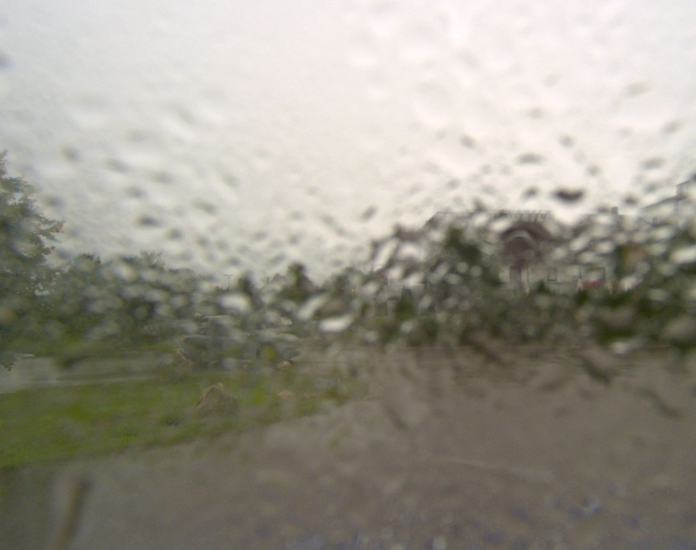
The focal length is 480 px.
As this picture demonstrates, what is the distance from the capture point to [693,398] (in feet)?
25.8

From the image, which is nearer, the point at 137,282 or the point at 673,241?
the point at 673,241

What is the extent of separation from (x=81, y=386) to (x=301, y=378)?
6.53 m

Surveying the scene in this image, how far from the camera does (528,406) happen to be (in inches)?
316

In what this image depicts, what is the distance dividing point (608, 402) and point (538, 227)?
44098mm

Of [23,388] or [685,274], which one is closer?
[23,388]

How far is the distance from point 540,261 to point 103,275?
37.2 meters

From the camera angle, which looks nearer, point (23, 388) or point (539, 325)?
point (23, 388)

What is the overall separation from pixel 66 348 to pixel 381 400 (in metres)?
26.8

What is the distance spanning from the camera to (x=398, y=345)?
26.7 metres

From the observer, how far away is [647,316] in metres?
21.9

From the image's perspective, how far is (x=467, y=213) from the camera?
162ft

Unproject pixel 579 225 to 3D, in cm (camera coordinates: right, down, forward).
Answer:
(2563, -546, 4940)

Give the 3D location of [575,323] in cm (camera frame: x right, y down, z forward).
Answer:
(1197, 250, 2318)

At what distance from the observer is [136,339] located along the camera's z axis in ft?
113

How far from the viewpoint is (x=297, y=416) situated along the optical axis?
8.18m

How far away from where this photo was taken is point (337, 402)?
30.6 ft

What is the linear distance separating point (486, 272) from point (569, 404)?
2170 cm

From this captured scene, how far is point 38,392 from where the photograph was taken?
1464 centimetres

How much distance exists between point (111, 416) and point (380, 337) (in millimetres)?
18868

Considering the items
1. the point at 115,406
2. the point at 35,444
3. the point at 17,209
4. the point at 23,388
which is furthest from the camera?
the point at 23,388

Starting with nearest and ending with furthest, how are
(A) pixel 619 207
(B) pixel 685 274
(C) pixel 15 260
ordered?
(C) pixel 15 260
(B) pixel 685 274
(A) pixel 619 207

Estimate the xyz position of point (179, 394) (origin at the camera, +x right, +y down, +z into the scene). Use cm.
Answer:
(-409, 309, 1289)
